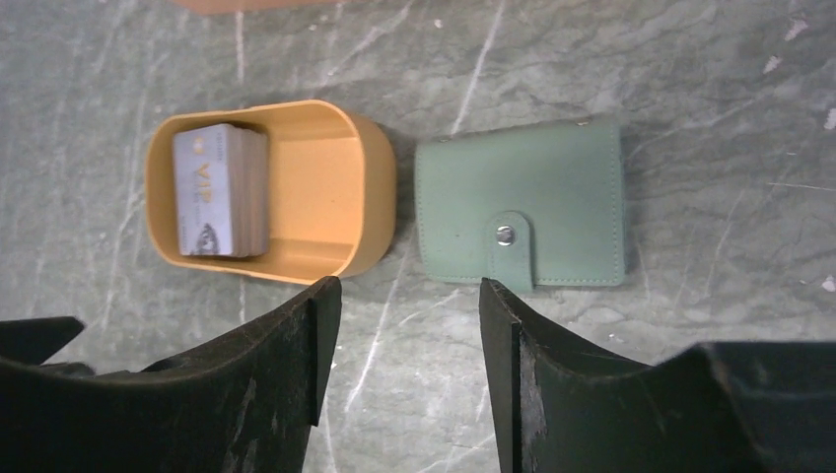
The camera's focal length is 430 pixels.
<question>How broad is the card holder at (521, 186) (mm)?</question>
<answer>I'd estimate 104 mm.</answer>
<question>Depth to the card holder at (521, 186), please. Use mm.</question>
<answer>Looks like 212 mm.</answer>
